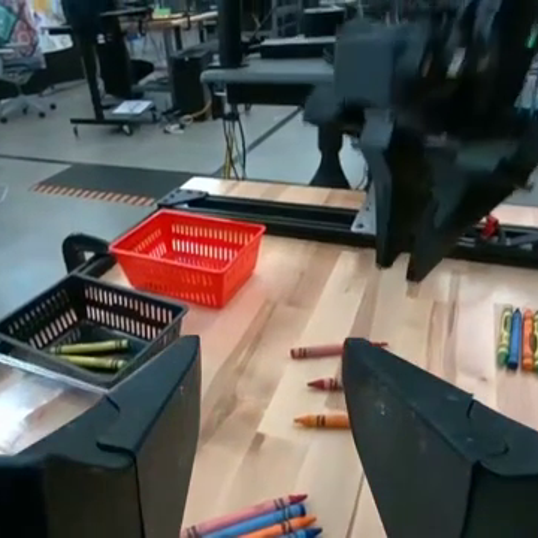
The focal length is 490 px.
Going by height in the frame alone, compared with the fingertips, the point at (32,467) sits lower.
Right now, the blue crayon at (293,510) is 25.5 centimetres from the gripper tips.
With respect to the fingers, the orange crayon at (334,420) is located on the right.
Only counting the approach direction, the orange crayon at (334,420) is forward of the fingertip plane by 22.6 centimetres.
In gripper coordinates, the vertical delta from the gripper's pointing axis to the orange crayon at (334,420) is 18.7 centimetres down.
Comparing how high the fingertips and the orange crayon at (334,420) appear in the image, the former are higher.
